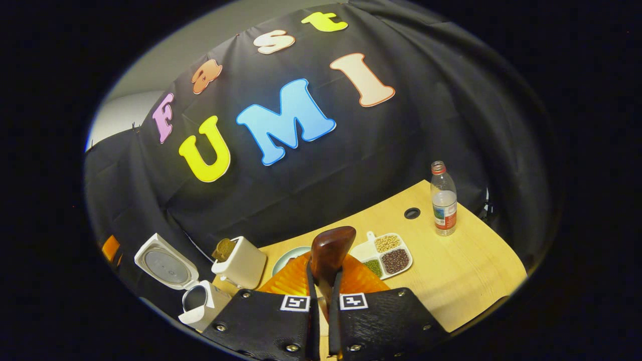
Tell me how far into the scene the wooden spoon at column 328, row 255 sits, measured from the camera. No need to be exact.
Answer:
90 mm.
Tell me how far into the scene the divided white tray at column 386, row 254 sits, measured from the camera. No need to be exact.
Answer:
366 mm.
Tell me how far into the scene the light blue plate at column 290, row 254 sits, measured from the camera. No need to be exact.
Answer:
548 mm.
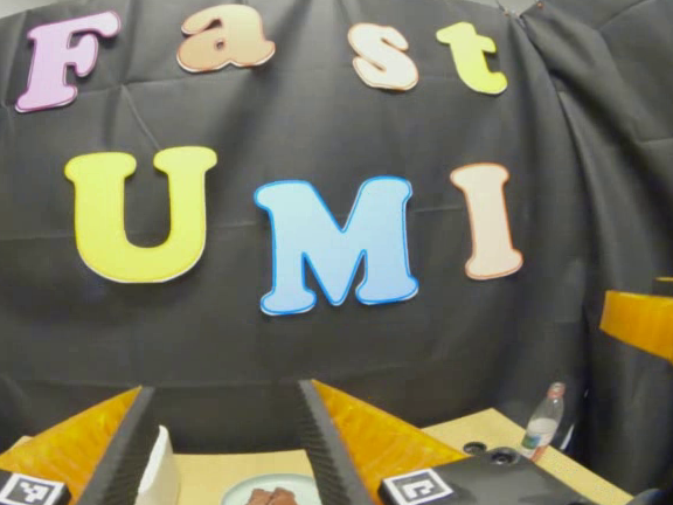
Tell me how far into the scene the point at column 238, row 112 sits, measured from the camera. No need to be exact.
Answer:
810 mm.
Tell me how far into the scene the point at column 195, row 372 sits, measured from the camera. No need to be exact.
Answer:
783 mm.
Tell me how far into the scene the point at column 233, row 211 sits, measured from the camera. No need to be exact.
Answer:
808 mm.
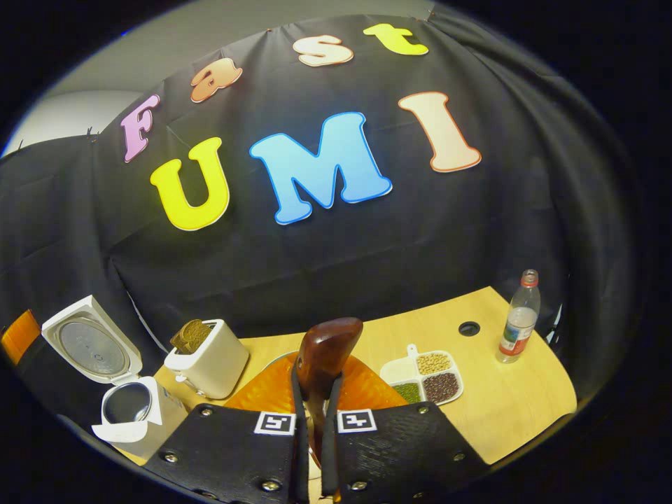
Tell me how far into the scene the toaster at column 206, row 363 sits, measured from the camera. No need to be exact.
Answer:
379 mm.
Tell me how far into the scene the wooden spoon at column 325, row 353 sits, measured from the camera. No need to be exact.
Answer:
89 mm.
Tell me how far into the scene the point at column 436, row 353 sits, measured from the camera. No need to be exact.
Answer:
404 mm.
